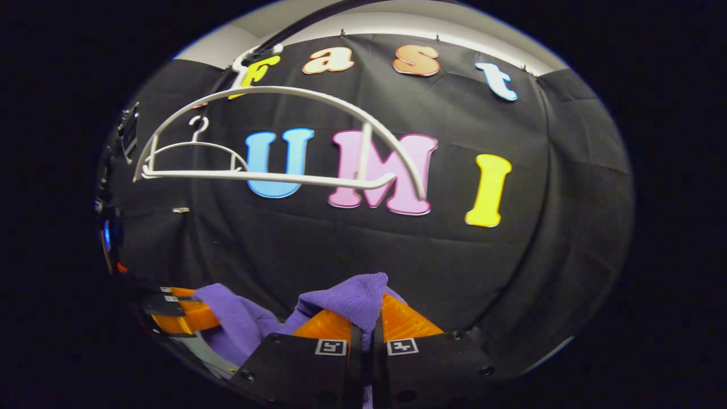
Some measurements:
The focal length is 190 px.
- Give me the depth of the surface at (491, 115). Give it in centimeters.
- That's 47.9 cm.
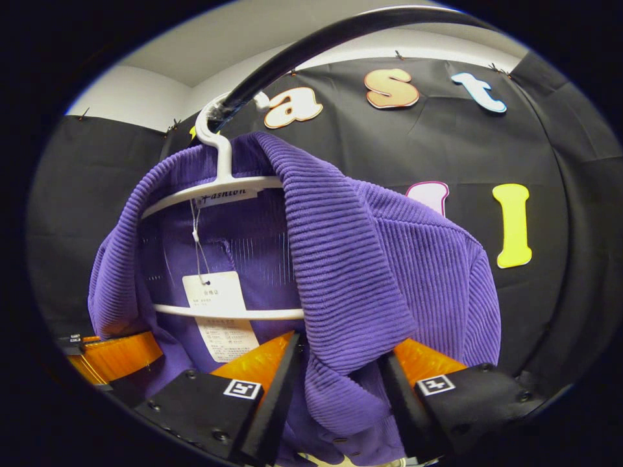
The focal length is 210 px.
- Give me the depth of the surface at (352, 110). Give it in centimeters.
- That's 57.3 cm.
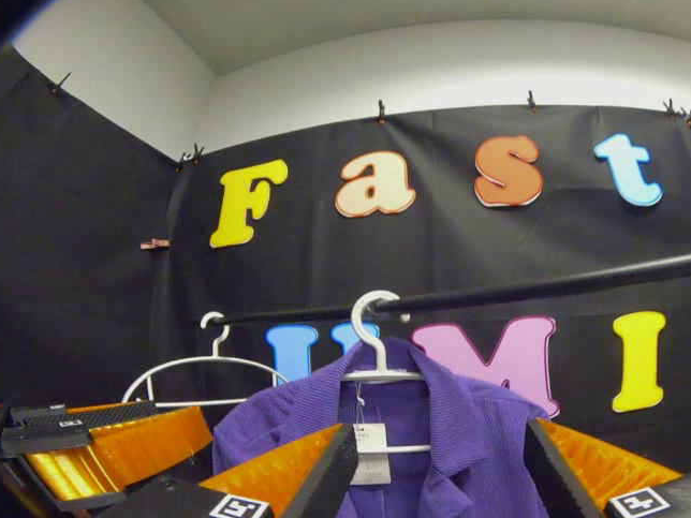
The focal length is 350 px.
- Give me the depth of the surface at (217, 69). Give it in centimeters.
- That's 205.4 cm.
